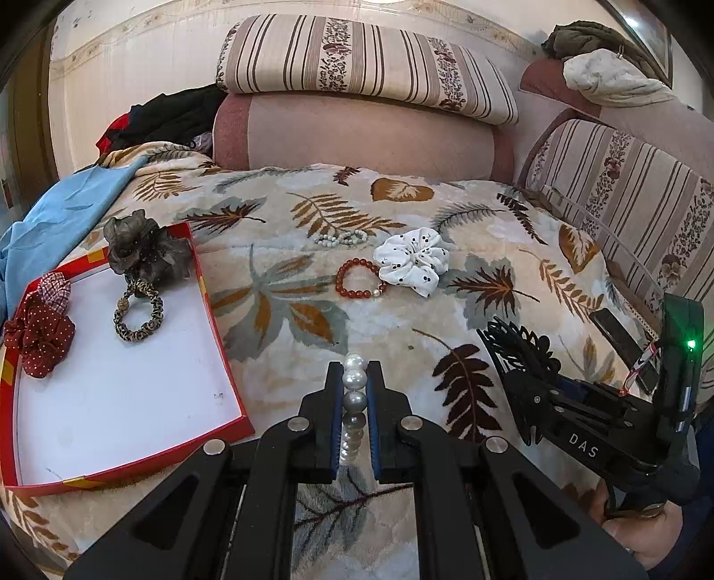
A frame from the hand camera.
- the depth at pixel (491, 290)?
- 12.4 in
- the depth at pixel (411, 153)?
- 23.0 in
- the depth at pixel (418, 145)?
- 22.6 in
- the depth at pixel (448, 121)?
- 21.7 in
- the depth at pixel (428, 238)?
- 12.1 in
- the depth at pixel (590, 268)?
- 14.8 in
